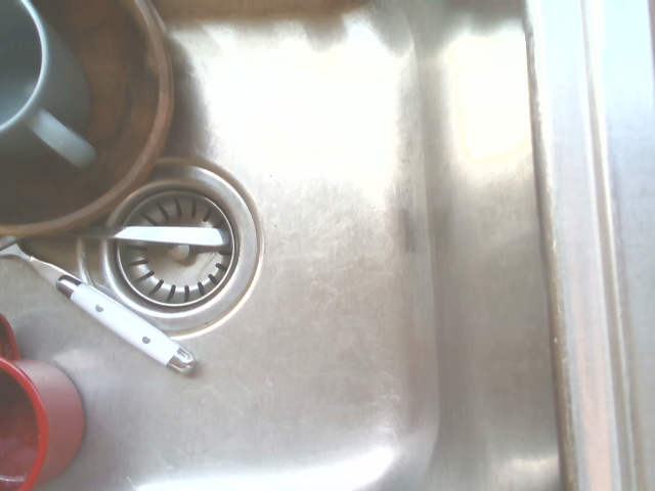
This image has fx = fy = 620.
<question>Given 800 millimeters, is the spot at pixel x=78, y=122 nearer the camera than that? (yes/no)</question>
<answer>Yes.</answer>
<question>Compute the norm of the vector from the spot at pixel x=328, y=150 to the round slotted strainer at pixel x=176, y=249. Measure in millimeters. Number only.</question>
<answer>120</answer>
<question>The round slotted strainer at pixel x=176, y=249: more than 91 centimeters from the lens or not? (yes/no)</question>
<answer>No.</answer>
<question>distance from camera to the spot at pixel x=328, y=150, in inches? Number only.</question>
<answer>16.3</answer>
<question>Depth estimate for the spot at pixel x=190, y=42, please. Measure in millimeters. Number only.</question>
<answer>417</answer>
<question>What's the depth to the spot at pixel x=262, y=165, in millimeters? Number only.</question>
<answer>413</answer>
